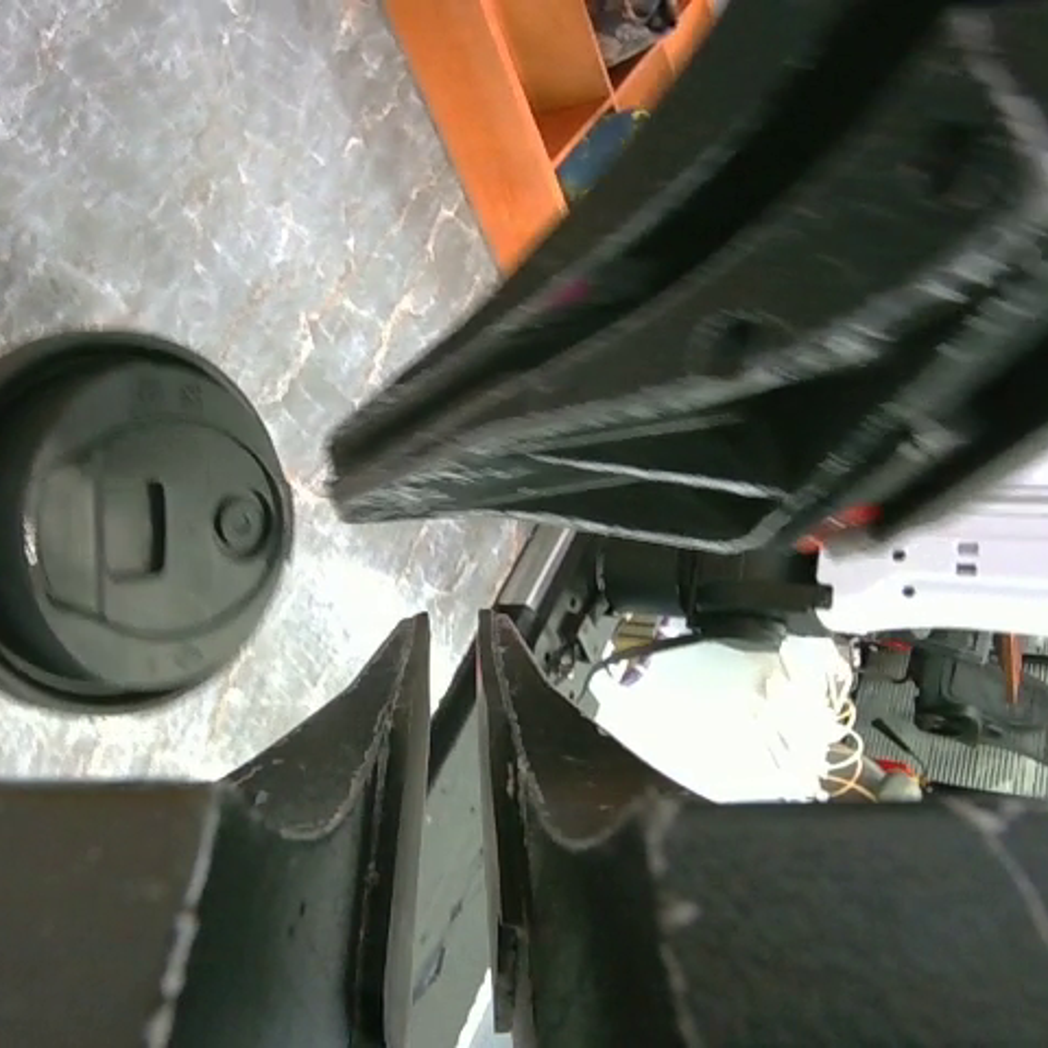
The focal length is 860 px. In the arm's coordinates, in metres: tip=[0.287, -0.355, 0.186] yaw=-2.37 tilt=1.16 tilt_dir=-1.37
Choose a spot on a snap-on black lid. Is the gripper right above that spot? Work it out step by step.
Snap-on black lid: pixel (101, 514)
Where the gripper would land: (200, 609)
Gap right in the picture ~ -0.024 m
Gap up in the picture ~ 0.021 m
Picture right, in the arm's axes = (cos(yaw), sin(yaw)) = (cos(-2.37), sin(-2.37)) = (-0.717, -0.697)
Picture up, in the arm's axes = (-sin(yaw), cos(yaw)) = (0.697, -0.717)
Move = gap right * picture right + gap up * picture up = -0.024 * (-0.717, -0.697) + 0.021 * (0.697, -0.717) = (0.032, 0.002) m
Goal = tip + move = (0.287, -0.355) + (0.032, 0.002) = (0.319, -0.353) m
Distance to move = sqrt(0.032**2 + 0.002**2) = 0.032 m
Lined up (within 0.02 m)? 0.032 >= 0.02, so no
